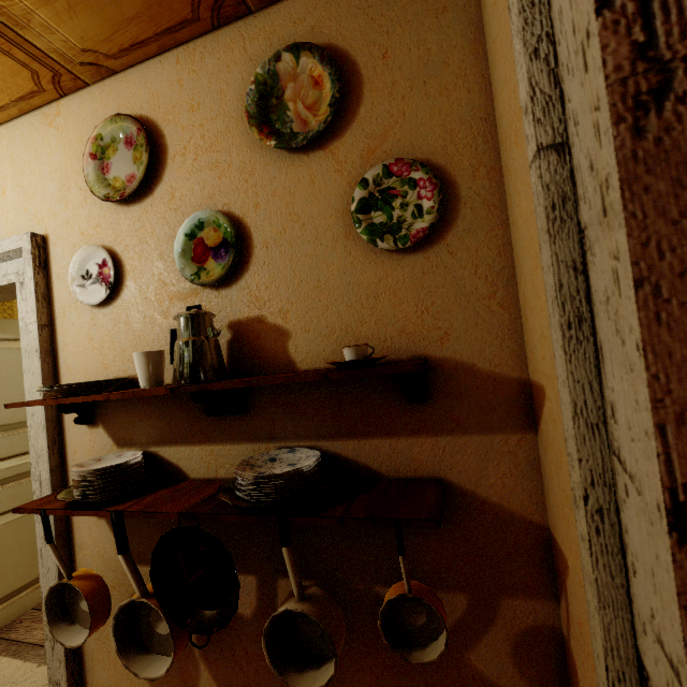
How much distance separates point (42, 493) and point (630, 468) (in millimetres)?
2133

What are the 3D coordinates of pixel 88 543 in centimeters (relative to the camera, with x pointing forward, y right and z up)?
(156, -116, -91)

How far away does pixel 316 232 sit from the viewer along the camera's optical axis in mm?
1243

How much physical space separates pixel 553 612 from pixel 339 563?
67 cm

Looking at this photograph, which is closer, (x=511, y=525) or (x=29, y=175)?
(x=511, y=525)

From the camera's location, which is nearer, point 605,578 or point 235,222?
point 605,578

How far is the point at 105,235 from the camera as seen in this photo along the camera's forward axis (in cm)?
153

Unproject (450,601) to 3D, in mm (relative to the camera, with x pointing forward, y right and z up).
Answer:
(1112, 346, -836)

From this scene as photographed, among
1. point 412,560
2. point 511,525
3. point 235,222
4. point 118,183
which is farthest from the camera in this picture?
point 118,183

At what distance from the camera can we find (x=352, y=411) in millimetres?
1205

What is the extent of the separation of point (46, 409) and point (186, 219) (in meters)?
1.09

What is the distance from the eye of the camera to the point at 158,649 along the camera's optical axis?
1.25 m

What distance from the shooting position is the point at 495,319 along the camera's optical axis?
107cm

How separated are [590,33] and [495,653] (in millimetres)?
1514

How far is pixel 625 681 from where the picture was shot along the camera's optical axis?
54 centimetres

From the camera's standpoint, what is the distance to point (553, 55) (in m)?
0.57

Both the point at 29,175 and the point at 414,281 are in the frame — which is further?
the point at 29,175

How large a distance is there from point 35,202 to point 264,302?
134cm

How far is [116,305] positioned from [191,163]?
691 mm

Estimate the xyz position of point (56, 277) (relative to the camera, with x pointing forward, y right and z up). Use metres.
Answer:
(1.62, -1.35, 0.31)

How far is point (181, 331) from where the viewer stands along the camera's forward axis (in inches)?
46.3

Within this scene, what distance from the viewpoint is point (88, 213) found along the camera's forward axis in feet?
5.11

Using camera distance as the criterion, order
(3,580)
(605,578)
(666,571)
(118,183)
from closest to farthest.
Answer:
(666,571) < (605,578) < (118,183) < (3,580)
